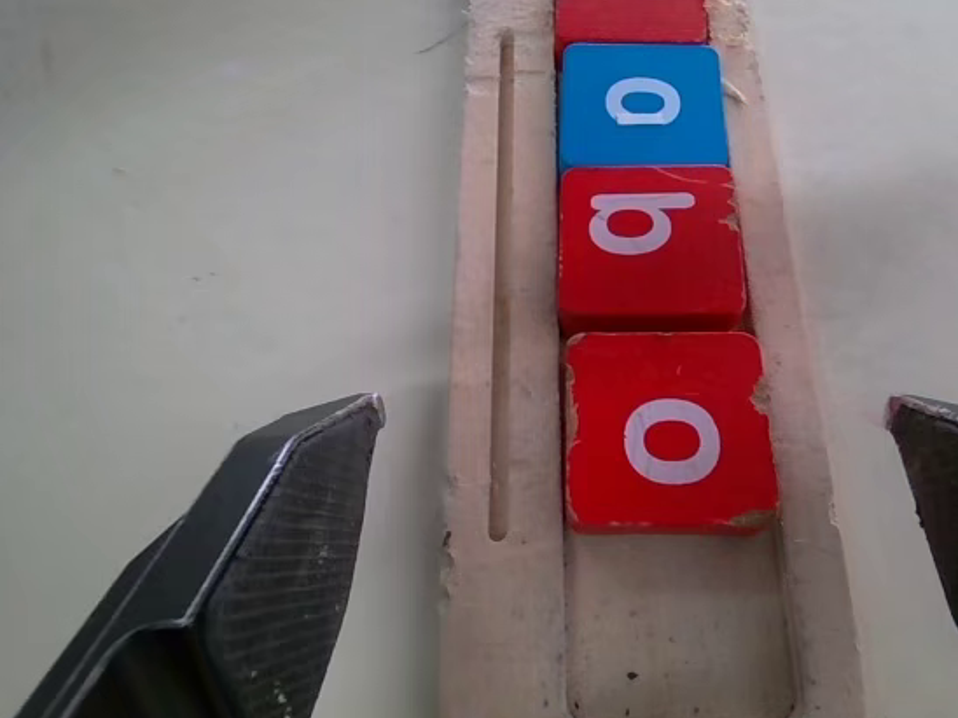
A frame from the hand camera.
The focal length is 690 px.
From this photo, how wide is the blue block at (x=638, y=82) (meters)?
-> 0.030 m
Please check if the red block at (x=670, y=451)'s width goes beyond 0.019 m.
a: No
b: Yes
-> b
